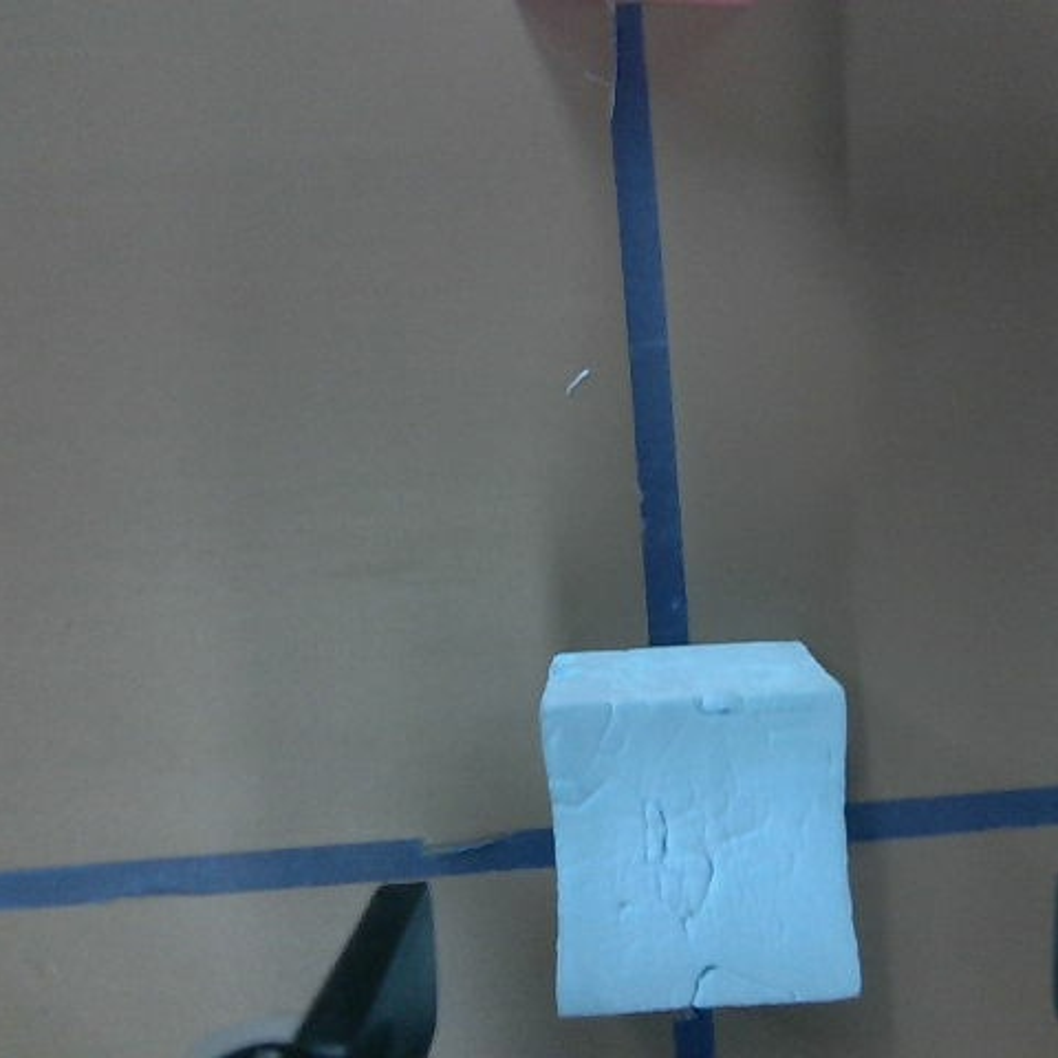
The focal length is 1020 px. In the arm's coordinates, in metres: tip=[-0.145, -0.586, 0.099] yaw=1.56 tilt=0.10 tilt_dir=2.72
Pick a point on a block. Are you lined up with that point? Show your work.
Block: at (693, 759)
Spot straight below the gripper: (718, 833)
Error right in the picture ≈ -0.004 m
Error up in the picture ≈ 0.014 m
Picture right, in the arm's axes = (cos(yaw), sin(yaw)) = (cos(1.56), sin(1.56)) = (0.011, 1.000)
Picture up, in the arm's axes = (-sin(yaw), cos(yaw)) = (-1.000, 0.011)
Move = error right * picture right + error up * picture up = -0.004 * (0.011, 1.000) + 0.014 * (-1.000, 0.011) = (-0.014, -0.004) m
Goal = tip + move = (-0.145, -0.586) + (-0.014, -0.004) = (-0.159, -0.590) m
Length of the move = sqrt((-0.014)^2 + (-0.004)^2) = 0.015 m
Lined up (within 0.02 m)? 0.015 < 0.02, so yes
